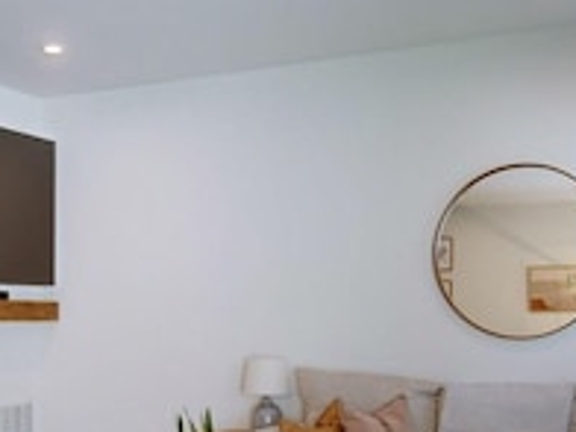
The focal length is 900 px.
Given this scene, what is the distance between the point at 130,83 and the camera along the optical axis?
17.7 feet

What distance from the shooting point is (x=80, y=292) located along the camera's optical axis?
5.50 meters

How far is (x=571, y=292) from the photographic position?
4281 millimetres

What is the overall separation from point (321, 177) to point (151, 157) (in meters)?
1.11

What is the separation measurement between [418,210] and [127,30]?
169cm

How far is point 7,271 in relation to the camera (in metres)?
5.14

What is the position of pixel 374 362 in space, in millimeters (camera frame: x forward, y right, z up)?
(4673, 455, -780)

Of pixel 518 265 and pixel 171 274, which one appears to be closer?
pixel 518 265

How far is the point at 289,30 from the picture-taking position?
4462 millimetres

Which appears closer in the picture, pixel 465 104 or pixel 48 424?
pixel 465 104

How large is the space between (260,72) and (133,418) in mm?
2144

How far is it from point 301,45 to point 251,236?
3.55 feet

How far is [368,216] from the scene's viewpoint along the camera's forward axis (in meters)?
4.78

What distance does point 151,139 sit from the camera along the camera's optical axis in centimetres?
540

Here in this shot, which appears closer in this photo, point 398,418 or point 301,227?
point 398,418

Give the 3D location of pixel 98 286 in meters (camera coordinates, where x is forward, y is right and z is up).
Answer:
(5.45, -1.16, -0.44)

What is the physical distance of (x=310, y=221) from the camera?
194 inches

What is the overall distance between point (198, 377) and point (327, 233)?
1.13 m

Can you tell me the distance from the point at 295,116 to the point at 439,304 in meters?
1.32

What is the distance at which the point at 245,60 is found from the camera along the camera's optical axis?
16.3ft

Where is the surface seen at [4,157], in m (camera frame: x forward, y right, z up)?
(5.22, -1.63, 0.32)
